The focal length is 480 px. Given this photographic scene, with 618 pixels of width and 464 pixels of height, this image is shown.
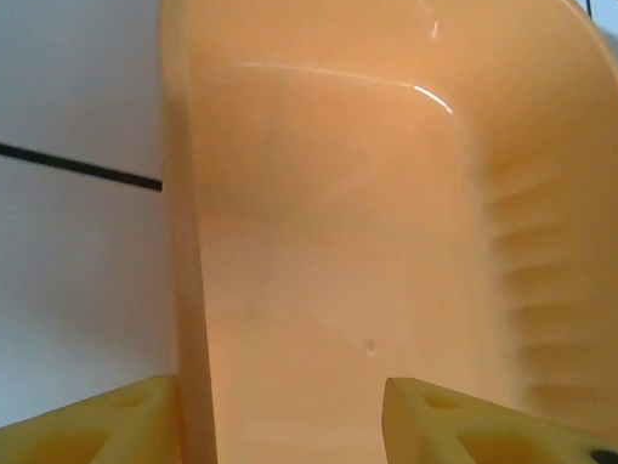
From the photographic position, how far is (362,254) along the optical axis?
0.18 meters

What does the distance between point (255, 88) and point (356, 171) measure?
0.165 feet

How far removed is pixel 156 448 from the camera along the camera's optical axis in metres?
0.07

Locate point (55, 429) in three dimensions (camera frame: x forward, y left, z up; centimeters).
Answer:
(6.9, 3.8, -2.9)

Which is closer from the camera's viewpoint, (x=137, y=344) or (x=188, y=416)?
(x=188, y=416)

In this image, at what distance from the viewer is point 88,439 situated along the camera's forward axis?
0.07m

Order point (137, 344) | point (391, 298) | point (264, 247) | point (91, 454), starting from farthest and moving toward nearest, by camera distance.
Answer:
point (391, 298)
point (264, 247)
point (137, 344)
point (91, 454)

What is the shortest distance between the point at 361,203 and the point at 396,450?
11.3cm

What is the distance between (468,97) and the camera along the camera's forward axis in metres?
0.22

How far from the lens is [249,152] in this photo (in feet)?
0.56

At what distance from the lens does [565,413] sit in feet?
0.63

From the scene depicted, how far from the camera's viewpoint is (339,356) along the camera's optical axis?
6.65 inches

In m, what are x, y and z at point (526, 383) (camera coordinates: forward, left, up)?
(0.204, -0.089, -0.062)

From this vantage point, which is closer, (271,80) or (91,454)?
(91,454)

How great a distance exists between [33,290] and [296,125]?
10.6 centimetres

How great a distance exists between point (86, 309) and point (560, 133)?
18.8 centimetres

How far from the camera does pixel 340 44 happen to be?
183mm

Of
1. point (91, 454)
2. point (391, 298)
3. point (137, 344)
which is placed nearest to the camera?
point (91, 454)

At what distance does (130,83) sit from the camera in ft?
0.52

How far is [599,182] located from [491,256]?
5.0cm

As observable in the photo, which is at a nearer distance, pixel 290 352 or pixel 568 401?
pixel 290 352

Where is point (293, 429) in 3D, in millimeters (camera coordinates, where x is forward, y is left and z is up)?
(155, 5, -63)

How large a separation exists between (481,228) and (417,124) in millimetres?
54
